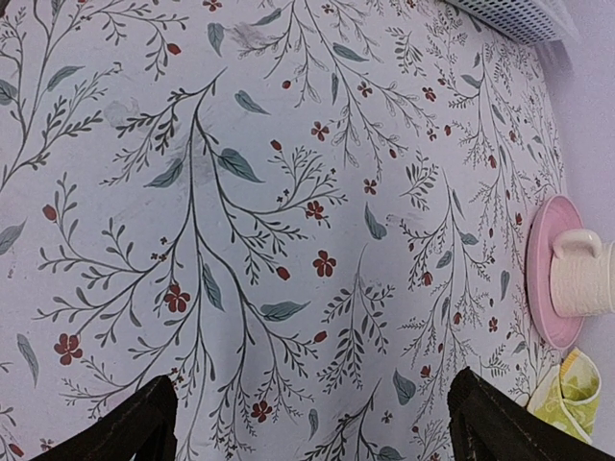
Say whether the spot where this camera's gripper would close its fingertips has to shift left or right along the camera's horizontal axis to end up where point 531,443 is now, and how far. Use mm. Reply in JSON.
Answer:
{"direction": "right", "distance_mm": 47}

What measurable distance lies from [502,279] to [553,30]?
374mm

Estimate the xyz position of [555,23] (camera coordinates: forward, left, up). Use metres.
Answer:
(0.301, -0.342, 0.284)

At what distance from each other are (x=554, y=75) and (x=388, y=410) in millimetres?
606

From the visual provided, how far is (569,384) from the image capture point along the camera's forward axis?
331mm

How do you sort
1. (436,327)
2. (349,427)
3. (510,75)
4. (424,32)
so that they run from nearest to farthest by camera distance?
(349,427)
(436,327)
(424,32)
(510,75)

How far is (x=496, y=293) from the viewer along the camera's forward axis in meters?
0.288

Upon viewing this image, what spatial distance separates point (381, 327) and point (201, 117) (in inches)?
7.44

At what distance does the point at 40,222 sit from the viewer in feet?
0.471

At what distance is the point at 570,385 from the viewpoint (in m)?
0.330

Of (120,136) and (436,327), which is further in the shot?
(436,327)

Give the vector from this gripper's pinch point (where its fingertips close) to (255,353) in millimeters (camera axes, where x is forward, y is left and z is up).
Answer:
(94, 34, -24)

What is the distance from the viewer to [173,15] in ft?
0.620

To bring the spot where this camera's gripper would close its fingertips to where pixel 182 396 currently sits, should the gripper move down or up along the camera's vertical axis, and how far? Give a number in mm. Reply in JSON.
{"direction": "down", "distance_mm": 46}

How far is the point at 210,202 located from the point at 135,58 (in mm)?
113

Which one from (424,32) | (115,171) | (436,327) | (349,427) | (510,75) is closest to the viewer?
(115,171)

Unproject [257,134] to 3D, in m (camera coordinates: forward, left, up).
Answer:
(0.206, 0.034, 0.061)

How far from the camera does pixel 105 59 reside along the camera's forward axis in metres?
0.167

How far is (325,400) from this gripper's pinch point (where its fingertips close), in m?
0.126

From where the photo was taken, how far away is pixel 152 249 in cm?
17.1

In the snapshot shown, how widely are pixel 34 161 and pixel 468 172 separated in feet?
1.149

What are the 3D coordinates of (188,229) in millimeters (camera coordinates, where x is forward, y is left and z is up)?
(181, 70, -1)

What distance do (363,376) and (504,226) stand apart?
0.722ft

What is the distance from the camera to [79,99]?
159mm

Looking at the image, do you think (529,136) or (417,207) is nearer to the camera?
(417,207)

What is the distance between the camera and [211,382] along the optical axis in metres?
0.174

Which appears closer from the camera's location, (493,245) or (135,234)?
(135,234)
